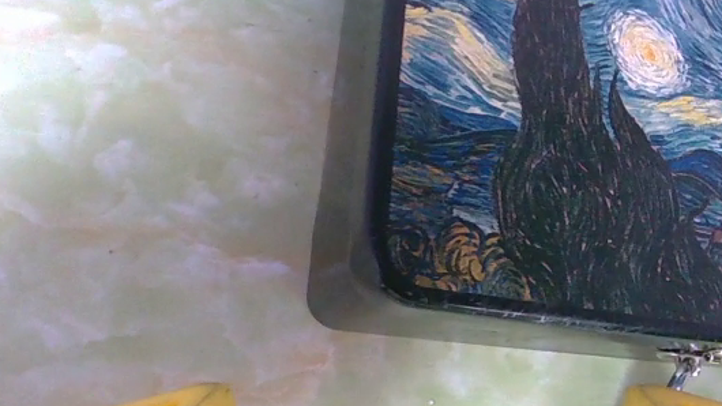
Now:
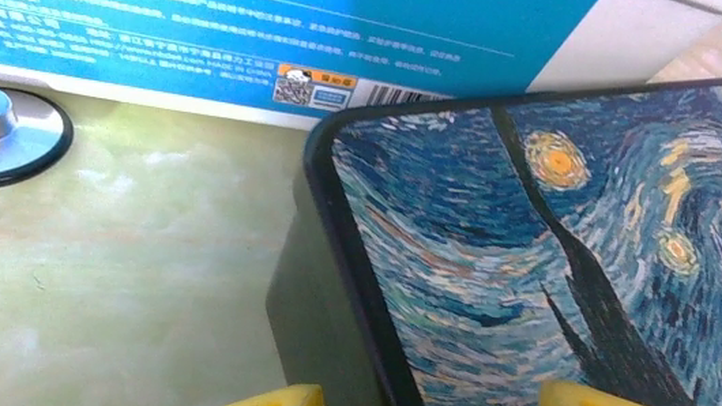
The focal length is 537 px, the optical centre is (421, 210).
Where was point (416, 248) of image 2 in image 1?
out of view
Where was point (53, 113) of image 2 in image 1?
out of view
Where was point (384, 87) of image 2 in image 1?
out of view
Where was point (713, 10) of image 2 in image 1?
out of view
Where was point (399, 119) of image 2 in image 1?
out of view
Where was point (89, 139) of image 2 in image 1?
out of view
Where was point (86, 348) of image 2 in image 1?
out of view
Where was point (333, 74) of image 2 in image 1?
out of view
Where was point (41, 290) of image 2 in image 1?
out of view
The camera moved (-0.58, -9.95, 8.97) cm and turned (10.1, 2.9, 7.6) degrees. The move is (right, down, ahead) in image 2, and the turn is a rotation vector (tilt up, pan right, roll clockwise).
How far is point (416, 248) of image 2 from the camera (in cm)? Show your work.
In image 1: out of view, so can't triangulate
Depth by eye ≈ 10.2 cm
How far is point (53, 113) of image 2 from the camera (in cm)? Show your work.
In image 1: out of view, so can't triangulate
Depth by eye ≈ 17.0 cm
